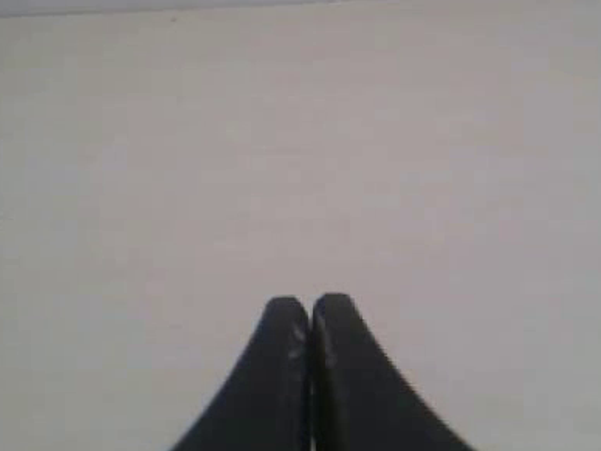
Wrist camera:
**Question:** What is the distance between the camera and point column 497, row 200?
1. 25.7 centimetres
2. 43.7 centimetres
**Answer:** 2

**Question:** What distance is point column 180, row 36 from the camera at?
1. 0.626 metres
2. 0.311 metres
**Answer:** 1

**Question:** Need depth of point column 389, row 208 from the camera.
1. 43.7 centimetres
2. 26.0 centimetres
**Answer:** 1

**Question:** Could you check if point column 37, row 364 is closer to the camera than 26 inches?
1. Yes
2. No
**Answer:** 1

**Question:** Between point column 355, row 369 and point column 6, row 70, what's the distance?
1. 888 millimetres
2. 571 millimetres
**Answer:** 2

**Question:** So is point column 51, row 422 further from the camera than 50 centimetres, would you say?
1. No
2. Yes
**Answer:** 1

